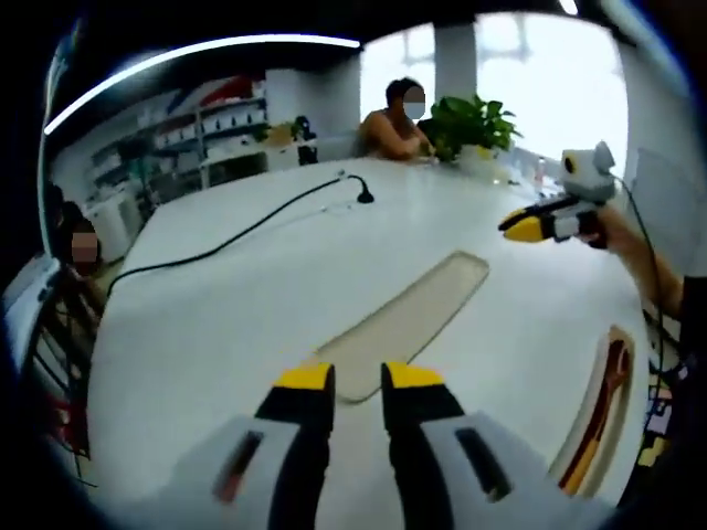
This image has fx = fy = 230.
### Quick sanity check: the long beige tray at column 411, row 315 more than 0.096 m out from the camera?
Yes.

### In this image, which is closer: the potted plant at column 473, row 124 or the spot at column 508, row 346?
The spot at column 508, row 346.

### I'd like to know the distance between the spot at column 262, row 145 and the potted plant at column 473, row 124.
~2.48 m.

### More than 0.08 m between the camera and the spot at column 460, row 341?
Yes.

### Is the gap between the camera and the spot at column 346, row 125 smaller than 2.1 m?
No.

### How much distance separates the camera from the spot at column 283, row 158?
~2.38 m.

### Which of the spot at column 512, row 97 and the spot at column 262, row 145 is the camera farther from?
The spot at column 262, row 145.

